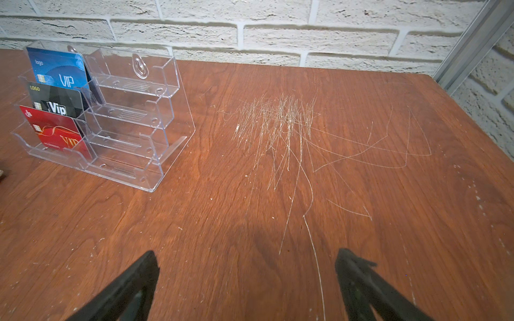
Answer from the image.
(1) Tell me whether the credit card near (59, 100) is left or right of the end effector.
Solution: My answer: left.
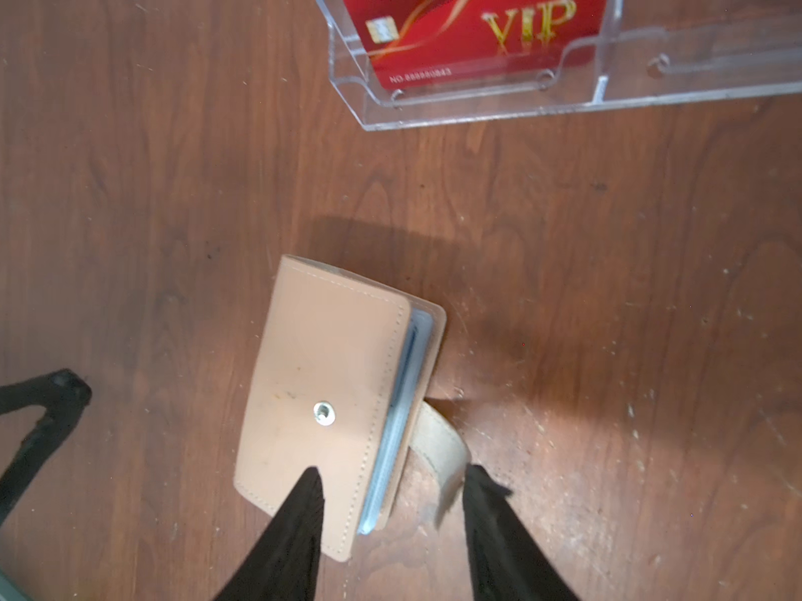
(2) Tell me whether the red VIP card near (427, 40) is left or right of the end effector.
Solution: My answer: right.
